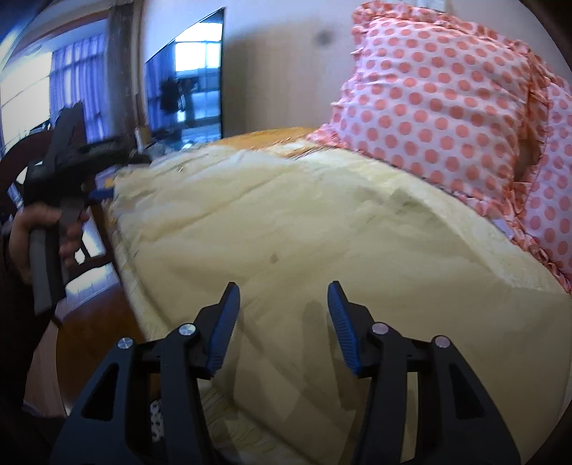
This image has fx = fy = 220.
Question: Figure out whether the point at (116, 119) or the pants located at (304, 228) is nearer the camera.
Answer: the pants located at (304, 228)

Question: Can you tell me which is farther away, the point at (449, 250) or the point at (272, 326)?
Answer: the point at (449, 250)

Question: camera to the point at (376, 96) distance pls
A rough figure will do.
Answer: 37 centimeters

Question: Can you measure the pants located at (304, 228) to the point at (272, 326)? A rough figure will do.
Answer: 10 centimeters

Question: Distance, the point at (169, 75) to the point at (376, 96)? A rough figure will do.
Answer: 300 centimeters

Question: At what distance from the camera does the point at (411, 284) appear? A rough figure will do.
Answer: 15 centimeters

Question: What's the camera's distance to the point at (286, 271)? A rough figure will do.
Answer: 16 centimeters

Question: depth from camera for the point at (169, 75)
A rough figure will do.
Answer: 202 centimeters

